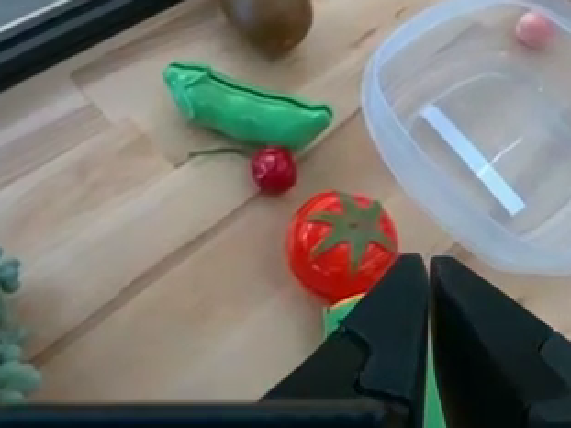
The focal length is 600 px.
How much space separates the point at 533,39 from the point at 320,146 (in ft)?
0.555

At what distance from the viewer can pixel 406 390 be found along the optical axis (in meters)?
0.061

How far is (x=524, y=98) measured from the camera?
36.7 cm

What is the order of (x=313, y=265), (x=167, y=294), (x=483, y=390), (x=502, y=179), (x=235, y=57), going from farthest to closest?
(x=235, y=57) → (x=502, y=179) → (x=167, y=294) → (x=313, y=265) → (x=483, y=390)

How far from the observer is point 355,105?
35.8 cm

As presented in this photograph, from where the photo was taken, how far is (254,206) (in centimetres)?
32.3

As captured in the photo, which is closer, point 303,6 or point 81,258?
point 81,258

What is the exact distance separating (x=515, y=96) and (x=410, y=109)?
0.075 meters

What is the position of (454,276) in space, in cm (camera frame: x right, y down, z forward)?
(2.7, 1.0, 9.2)

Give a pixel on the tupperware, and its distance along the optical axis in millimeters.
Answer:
(526, 123), 356 millimeters

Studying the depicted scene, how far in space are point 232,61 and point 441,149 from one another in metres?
0.137

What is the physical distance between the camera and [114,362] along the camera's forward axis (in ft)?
0.931

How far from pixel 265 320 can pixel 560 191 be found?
7.39 inches

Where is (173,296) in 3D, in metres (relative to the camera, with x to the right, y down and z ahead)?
(-0.052, 0.039, 0.298)

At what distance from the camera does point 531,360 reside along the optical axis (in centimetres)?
6.4

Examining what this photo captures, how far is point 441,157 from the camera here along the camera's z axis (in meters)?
0.339

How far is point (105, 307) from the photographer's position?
0.294 metres

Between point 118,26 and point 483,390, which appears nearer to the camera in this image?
point 483,390
